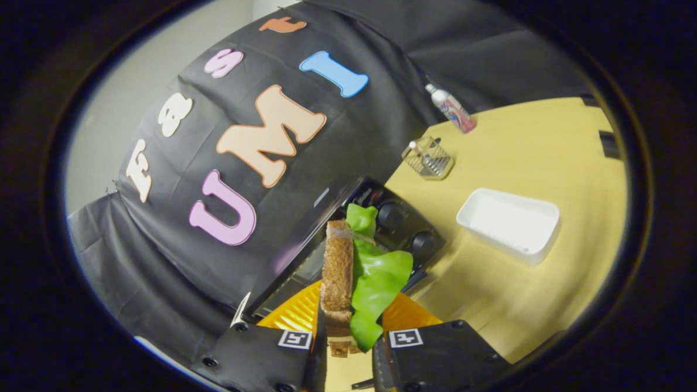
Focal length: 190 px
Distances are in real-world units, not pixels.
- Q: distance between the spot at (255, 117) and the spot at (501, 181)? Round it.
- 79 cm
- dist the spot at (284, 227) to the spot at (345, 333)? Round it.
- 69 cm
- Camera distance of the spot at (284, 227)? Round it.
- 71 cm
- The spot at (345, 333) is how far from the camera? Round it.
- 7 cm
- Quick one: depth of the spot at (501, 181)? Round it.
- 28 cm
